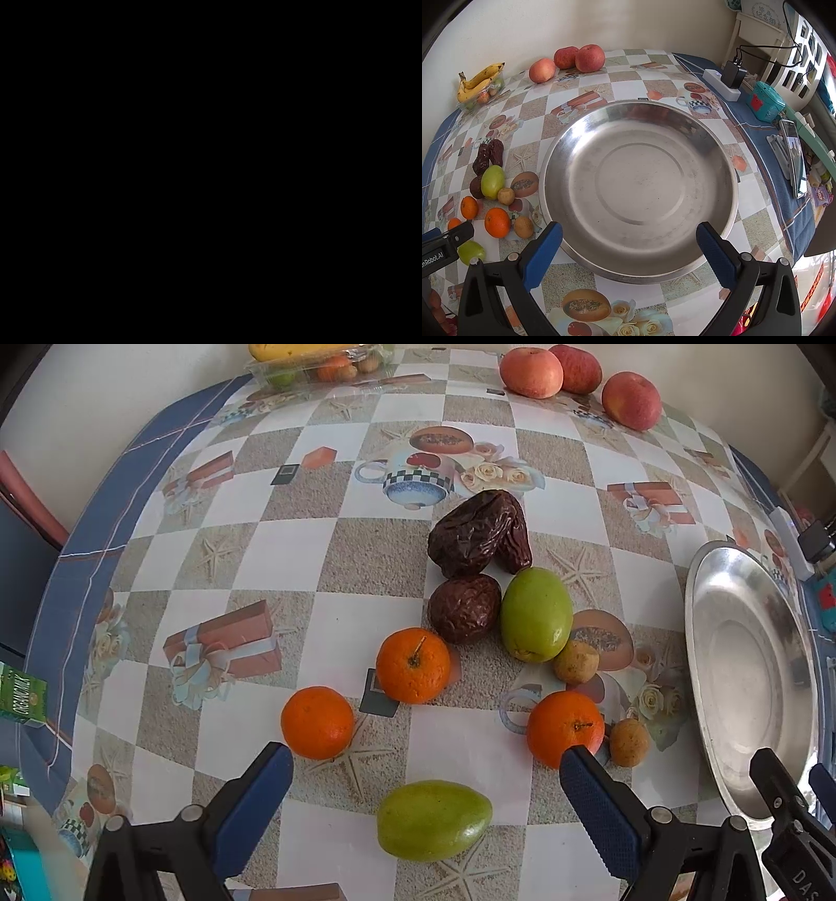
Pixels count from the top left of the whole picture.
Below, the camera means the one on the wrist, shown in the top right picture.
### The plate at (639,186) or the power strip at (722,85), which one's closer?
the plate

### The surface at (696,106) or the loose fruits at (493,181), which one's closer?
the loose fruits at (493,181)

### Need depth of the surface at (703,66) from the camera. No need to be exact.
approx. 38 centimeters

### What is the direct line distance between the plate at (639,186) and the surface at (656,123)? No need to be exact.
approx. 10 centimeters

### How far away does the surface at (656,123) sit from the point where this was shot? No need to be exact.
approx. 22 centimeters

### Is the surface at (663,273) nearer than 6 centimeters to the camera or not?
no

